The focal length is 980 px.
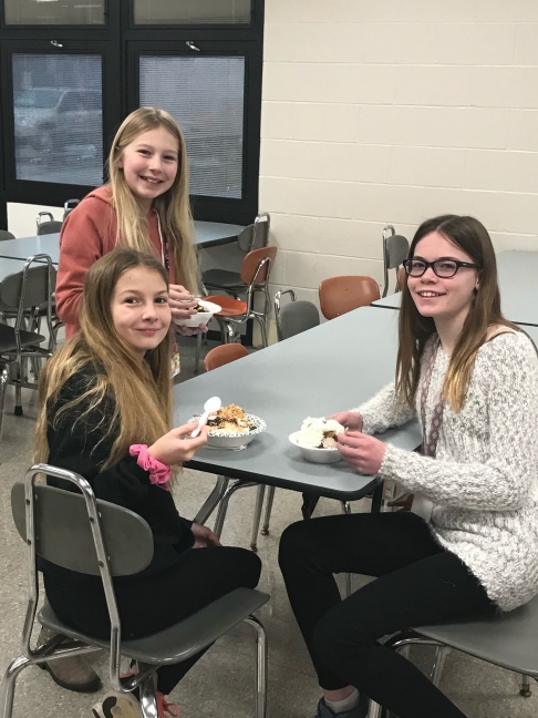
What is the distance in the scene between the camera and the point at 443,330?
2097mm

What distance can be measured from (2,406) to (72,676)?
78.3 inches

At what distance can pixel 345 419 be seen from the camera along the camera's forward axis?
7.19ft

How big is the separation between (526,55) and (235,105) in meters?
1.72

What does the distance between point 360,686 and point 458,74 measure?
387cm

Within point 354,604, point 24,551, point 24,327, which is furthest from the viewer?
point 24,327

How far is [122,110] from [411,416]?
14.5 feet

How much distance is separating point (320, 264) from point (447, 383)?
3.74 meters

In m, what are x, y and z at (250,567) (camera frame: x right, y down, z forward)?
(-0.04, 0.44, 2.04)

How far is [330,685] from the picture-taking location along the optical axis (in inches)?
81.7

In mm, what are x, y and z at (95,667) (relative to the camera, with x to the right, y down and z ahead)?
(-439, 781, 2440)

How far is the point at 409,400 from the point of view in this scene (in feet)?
7.33

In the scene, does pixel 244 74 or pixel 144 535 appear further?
pixel 244 74

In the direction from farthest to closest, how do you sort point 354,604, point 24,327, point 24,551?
point 24,327
point 24,551
point 354,604

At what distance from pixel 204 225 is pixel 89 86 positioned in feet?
4.23

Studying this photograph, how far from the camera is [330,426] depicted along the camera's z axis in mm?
2013

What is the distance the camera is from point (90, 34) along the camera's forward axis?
6.13 m

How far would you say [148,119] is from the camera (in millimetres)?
2405

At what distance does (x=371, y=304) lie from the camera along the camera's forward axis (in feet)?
12.9

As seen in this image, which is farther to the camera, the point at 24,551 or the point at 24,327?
the point at 24,327

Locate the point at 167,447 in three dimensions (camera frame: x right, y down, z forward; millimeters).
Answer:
(-187, 163, 1801)

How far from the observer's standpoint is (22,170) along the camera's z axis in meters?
6.59
